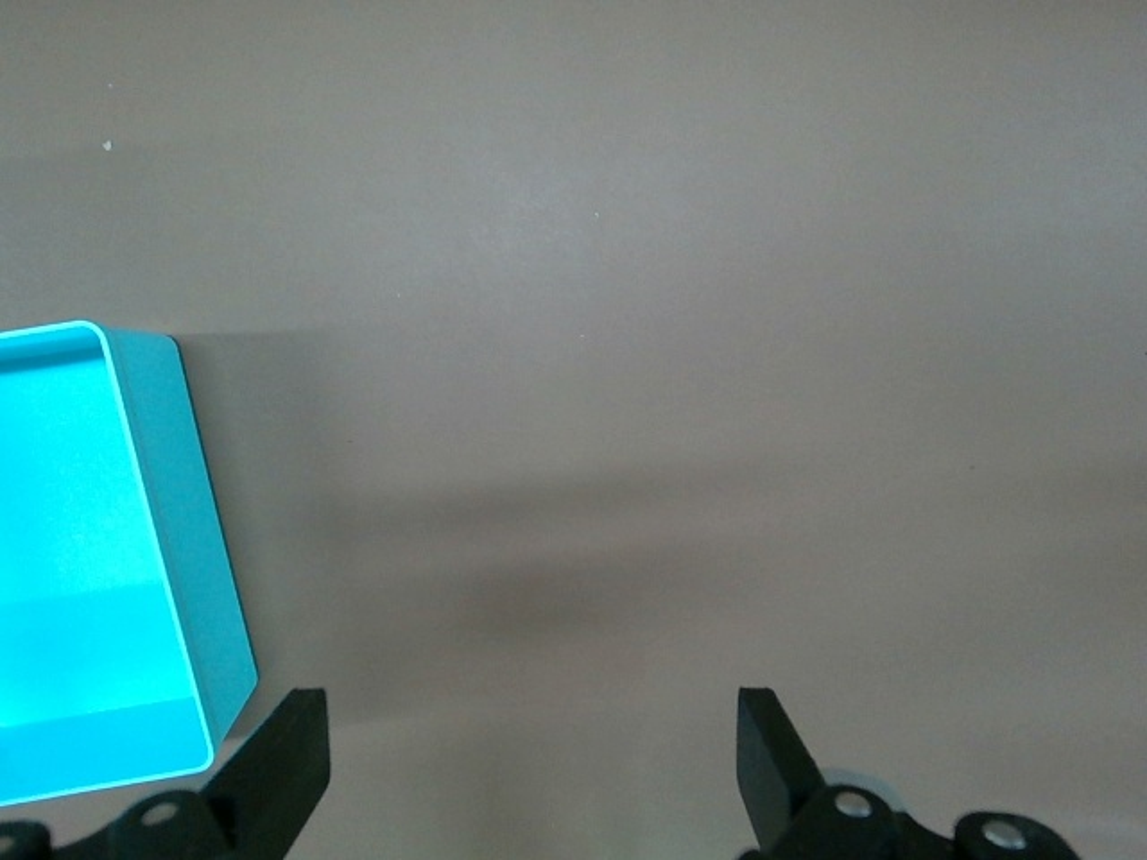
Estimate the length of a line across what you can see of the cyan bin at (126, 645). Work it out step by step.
Actual size ≈ 33.5 cm
Edges: (128, 332), (128, 783)
Size in pixels = 783 − 332 = 451 px
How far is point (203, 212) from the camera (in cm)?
52.7
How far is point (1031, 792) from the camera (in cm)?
64.8
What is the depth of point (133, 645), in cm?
58.6
